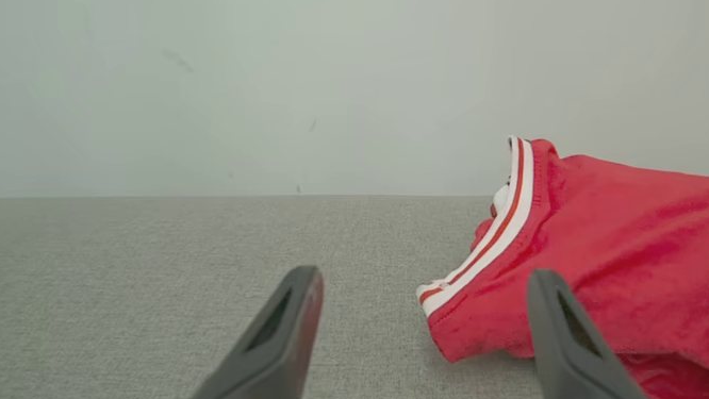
How far away from the viewer does the spot at pixel (141, 65) sit?
[1] 73 cm [2] 139 cm

[1]

How far off is the spot at pixel (696, 379) from whoever took this picture?
[1] 7 cm [2] 23 cm [3] 15 cm [4] 10 cm

[2]

distance from camera to the spot at pixel (60, 86)?
[1] 39 cm [2] 75 cm

[2]

From where this photo was taken, how far away is the spot at pixel (558, 321)?
[1] 9 cm [2] 18 cm

[1]

How far into the scene is the spot at pixel (619, 54), counting from the camera?
[1] 67 cm [2] 40 cm

[1]

